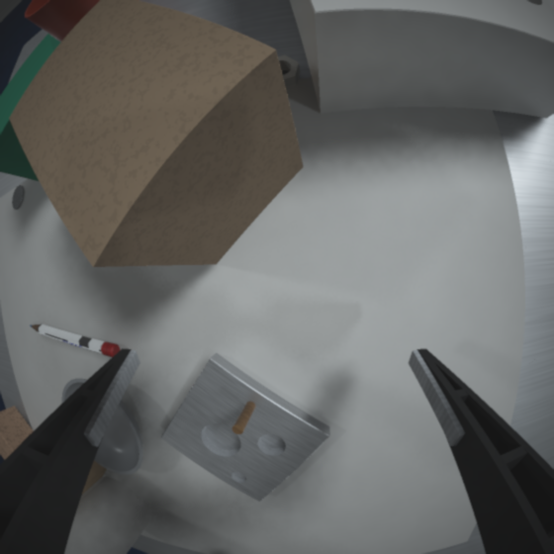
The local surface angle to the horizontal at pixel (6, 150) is 90 degrees.
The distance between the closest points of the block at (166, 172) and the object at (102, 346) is 9 cm.
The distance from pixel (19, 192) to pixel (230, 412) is 28 cm.
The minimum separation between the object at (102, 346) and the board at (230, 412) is 6 cm.
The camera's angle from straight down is 10 degrees.
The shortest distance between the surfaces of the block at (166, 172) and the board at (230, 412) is 5 cm.
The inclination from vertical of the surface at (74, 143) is 90 degrees.
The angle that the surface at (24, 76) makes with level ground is 0 degrees.
